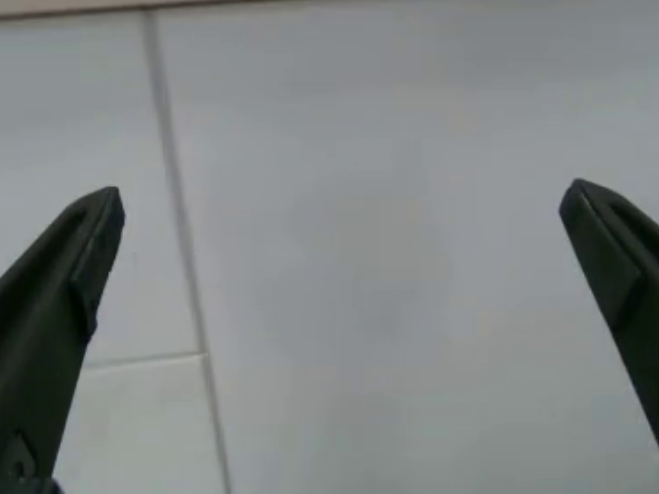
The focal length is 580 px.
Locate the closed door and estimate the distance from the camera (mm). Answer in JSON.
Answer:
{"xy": [450, 267], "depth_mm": 368}

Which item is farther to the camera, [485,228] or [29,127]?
[485,228]

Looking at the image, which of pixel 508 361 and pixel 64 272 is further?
pixel 508 361

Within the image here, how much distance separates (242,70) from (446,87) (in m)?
0.11

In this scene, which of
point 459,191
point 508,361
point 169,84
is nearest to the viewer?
point 169,84

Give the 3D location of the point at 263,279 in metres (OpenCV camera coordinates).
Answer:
(-0.040, 0.020, 0.345)

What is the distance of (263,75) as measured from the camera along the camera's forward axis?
28.7cm

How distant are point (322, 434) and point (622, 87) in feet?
0.97

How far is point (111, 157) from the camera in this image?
0.29 metres

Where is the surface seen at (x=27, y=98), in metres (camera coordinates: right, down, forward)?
(-0.148, -0.073, 0.274)

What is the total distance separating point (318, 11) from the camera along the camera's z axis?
0.907 ft

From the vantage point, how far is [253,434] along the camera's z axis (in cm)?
40.4

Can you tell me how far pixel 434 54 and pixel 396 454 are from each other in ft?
0.97

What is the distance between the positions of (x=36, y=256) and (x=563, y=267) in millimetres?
357

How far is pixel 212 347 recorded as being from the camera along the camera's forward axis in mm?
362

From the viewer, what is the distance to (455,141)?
0.33 m

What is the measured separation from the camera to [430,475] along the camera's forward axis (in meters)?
0.46

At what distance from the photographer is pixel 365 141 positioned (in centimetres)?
31.5
